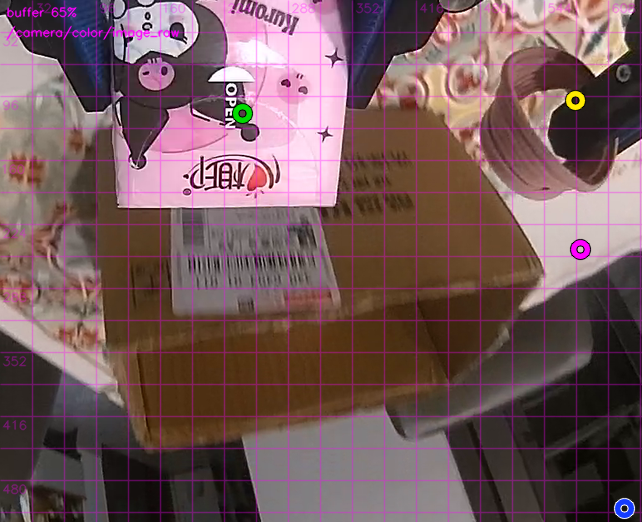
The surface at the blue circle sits 284.0 centimetres from the camera.
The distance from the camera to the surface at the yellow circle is 13.9 centimetres.
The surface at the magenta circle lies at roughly 63.7 centimetres from the camera.
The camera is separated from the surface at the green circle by 10.3 centimetres.
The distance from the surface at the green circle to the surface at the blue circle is 393.7 centimetres.
